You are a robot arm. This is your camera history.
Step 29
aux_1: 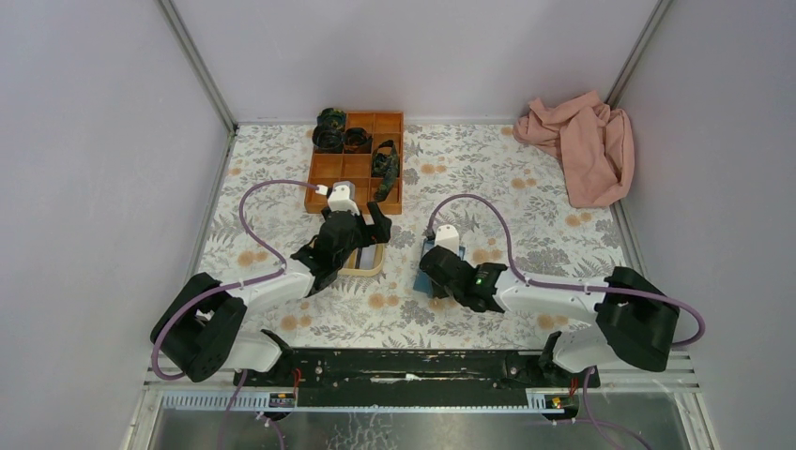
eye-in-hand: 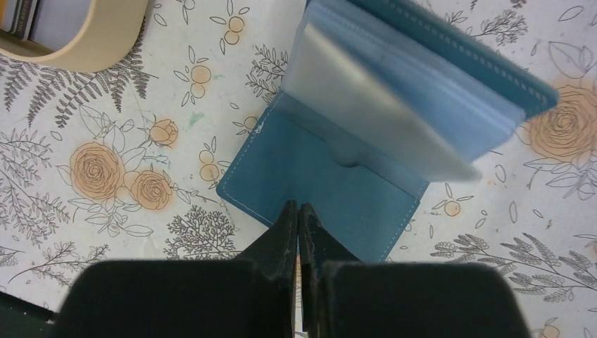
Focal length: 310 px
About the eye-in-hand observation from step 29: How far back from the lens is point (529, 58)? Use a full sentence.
Seen from the camera, point (529, 58) lies at a depth of 16.6 cm.
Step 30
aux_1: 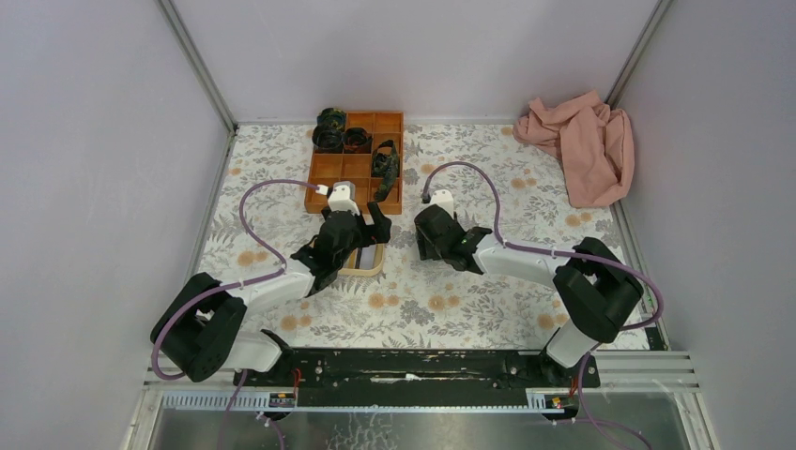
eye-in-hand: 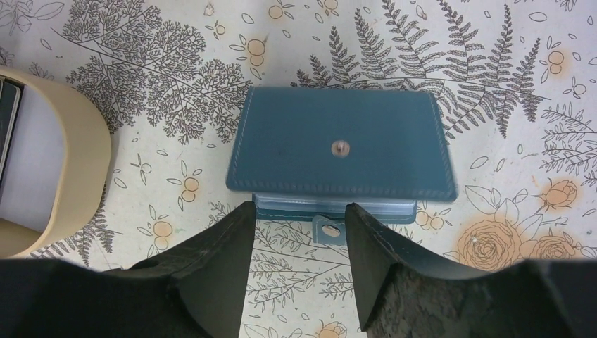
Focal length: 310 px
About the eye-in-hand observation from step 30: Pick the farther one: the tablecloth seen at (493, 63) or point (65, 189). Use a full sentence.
Of the two, the tablecloth seen at (493, 63) and point (65, 189), the farther is the tablecloth seen at (493, 63).
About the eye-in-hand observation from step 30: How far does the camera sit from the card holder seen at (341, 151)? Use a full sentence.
By my estimate, the card holder seen at (341, 151) is 14.9 cm from the camera.
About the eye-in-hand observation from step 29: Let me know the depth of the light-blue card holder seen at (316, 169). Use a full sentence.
From the lens, the light-blue card holder seen at (316, 169) is about 15.1 cm away.
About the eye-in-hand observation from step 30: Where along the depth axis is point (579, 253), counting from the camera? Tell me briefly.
The z-distance from the camera to point (579, 253) is 19.3 cm.
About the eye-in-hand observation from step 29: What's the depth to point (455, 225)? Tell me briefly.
The distance from the camera to point (455, 225) is 18.2 cm.
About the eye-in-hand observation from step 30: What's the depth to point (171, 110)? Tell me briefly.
Along the camera's viewing axis, point (171, 110) is 19.3 cm out.
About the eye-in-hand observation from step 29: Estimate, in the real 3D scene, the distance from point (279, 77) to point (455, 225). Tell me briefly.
The 3D distance between point (279, 77) and point (455, 225) comes to 13.8 cm.
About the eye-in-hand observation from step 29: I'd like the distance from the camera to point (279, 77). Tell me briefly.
Point (279, 77) appears at a camera distance of 18.2 cm.
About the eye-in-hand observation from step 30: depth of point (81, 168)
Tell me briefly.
Looking through the camera, point (81, 168) is about 16.5 cm away.
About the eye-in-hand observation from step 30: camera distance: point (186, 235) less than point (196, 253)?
nope
